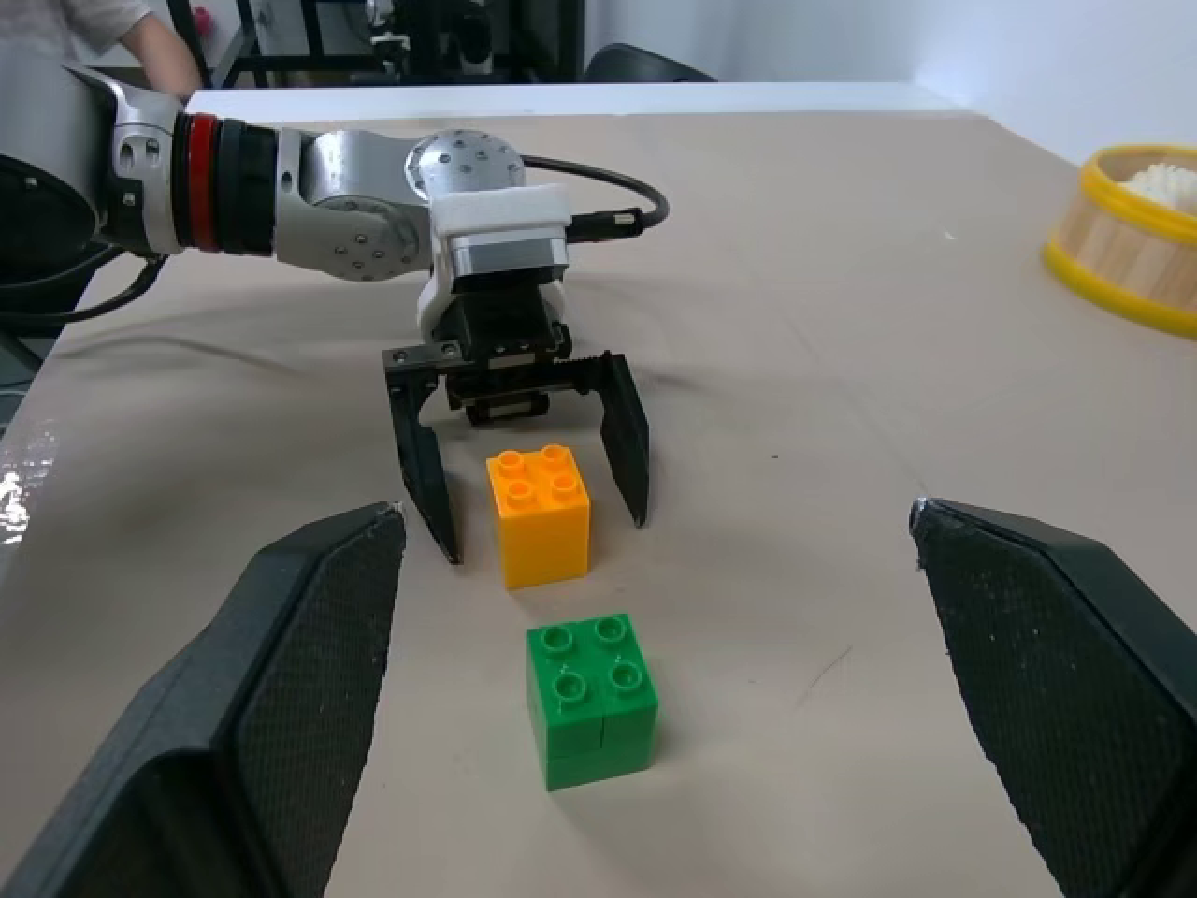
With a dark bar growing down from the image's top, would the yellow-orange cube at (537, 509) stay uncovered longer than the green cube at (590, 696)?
no
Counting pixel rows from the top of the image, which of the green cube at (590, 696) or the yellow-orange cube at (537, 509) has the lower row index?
the yellow-orange cube
